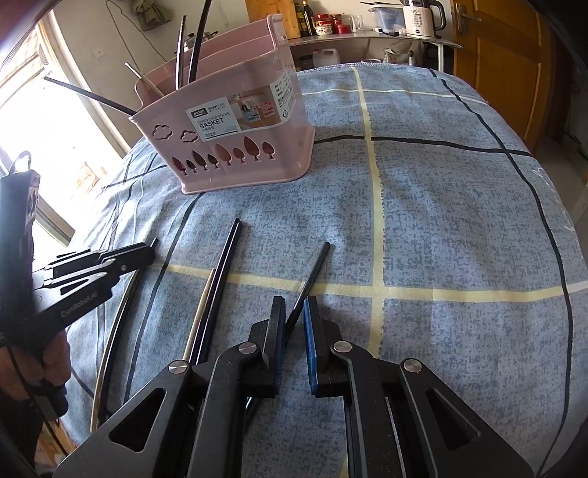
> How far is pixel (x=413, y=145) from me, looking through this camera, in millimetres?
Roughly 177 millimetres.
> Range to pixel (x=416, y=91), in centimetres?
24.2 centimetres.
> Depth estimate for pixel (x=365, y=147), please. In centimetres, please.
I'd say 18.9 centimetres.
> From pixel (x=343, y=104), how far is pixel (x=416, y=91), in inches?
Looks like 5.1 inches.
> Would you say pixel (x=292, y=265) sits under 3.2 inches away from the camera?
No
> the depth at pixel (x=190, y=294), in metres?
0.152 metres from the camera.
